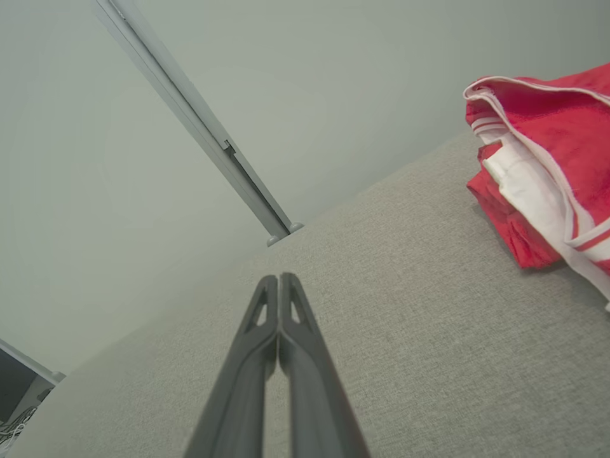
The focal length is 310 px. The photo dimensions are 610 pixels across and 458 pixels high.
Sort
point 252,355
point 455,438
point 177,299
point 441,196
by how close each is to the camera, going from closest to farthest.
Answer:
point 252,355, point 455,438, point 441,196, point 177,299

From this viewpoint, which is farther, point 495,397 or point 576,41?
point 576,41

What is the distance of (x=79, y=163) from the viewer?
27.89 inches

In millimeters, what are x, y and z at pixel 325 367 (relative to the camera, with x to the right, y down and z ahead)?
(4, 30, 67)

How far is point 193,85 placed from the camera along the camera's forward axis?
0.663 metres

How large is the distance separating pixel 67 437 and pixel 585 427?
0.539m

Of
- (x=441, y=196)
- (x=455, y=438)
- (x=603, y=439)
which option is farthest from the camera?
(x=441, y=196)

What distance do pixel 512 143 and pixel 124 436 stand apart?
451mm

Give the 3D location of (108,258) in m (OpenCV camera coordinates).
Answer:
(-0.553, 0.081, 0.826)

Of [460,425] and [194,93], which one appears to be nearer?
[460,425]

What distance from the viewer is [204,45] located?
0.634 m

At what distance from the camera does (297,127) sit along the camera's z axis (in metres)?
0.722

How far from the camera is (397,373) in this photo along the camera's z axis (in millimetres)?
211

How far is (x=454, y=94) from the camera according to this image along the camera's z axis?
0.721 metres

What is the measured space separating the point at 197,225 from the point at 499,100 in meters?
0.704

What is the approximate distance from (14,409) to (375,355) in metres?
2.609

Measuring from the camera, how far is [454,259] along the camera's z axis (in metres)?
0.266

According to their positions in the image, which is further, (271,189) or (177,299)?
(177,299)

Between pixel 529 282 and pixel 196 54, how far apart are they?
68.1 cm

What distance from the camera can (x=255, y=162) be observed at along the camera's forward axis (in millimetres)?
749

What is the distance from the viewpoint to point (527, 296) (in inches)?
8.32

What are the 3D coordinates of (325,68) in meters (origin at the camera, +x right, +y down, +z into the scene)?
(0.039, -0.327, 0.674)

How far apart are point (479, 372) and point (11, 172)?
992 mm
